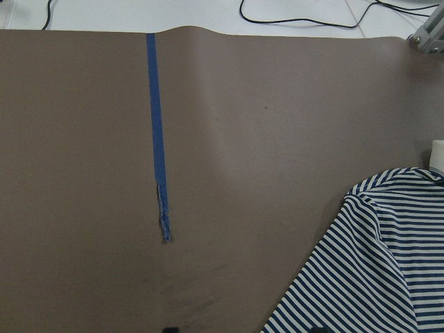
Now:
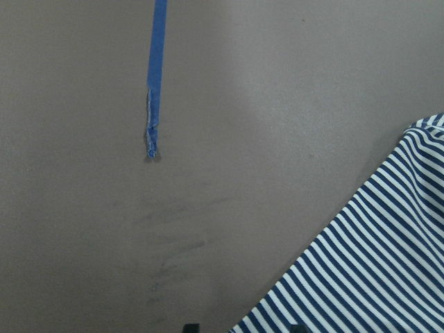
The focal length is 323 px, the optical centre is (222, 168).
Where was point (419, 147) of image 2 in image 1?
[355, 210]
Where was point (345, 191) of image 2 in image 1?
[307, 249]
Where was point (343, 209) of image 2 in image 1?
[305, 263]
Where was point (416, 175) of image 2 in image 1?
[354, 231]
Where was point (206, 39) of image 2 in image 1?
[194, 133]
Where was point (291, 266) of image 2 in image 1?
[274, 311]
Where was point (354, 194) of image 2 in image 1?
[313, 251]
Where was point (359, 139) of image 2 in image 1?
[314, 206]
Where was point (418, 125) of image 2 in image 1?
[354, 191]
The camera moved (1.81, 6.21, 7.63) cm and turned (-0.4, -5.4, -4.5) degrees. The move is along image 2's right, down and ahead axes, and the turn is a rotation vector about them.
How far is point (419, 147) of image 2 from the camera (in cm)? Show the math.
Match in image 1: (355, 210)
Lens distortion: small
Corrected for the turn = (355, 210) rotated by (0.4, 5.4, 4.5) degrees = (388, 222)
Shift in y = 222 - 147 = 75 px
Pixels from centre = 222 - 168 = 54 px
Depth = (focal length * move down - pixels from centre * move ahead) / shift = (323 * 6.21 - 54 * 7.63) / 75 = (2005.83 - 412.02) / 75 = 1593.81 / 75 = 21.3 cm
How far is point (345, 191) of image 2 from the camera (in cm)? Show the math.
Match in image 1: (307, 249)
Lens distortion: small
Corrected for the turn = (307, 249) rotated by (0.4, 5.4, 4.5) degrees = (333, 257)
Shift in y = 257 - 191 = 66 px
Pixels from centre = 257 - 168 = 89 px
Depth = (focal length * move down - pixels from centre * move ahead) / shift = (323 * 6.21 - 89 * 7.63) / 66 = (2005.83 - 679.07) / 66 = 1326.76 / 66 = 20.1 cm
